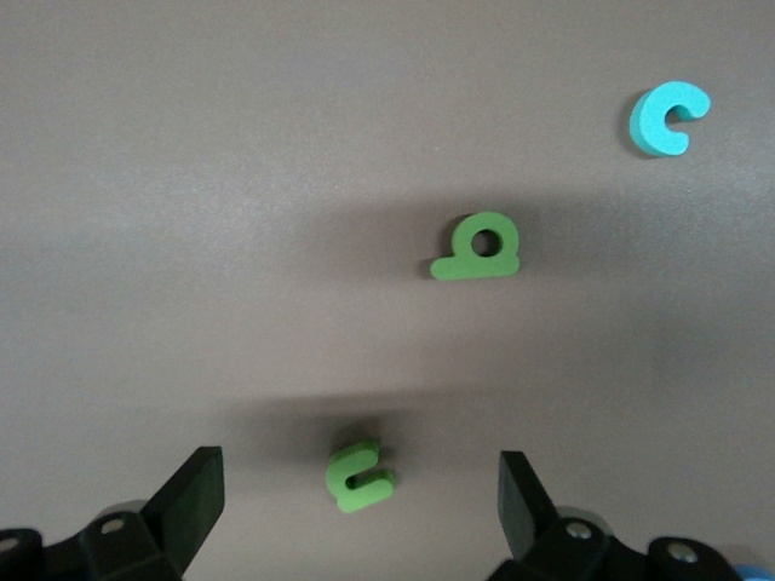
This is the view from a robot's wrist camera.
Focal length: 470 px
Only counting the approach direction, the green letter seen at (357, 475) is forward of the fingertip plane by 0.030 m.
